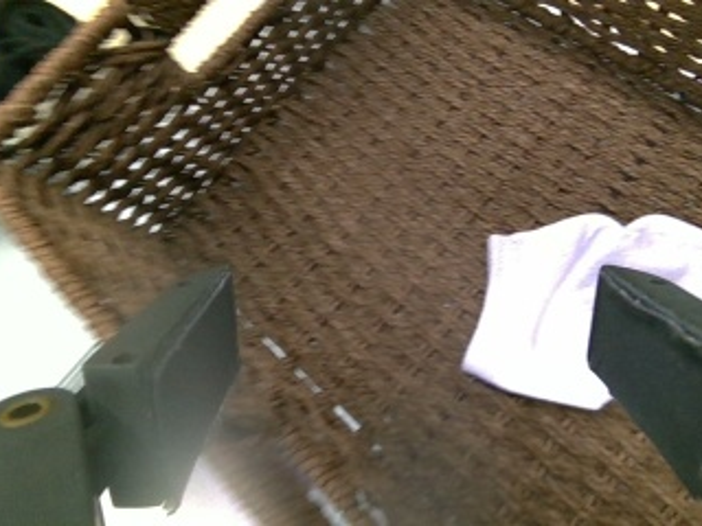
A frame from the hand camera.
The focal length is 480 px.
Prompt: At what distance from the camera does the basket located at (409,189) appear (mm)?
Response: Around 265 mm.

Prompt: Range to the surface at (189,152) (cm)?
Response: About 25.9 cm.

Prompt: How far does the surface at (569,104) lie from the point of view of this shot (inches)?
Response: Roughly 10.2 in from the viewpoint.

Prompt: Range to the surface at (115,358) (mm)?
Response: I'd say 67 mm.

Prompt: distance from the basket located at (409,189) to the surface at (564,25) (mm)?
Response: Looks like 131 mm.

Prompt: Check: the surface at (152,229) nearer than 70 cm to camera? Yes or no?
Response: Yes.

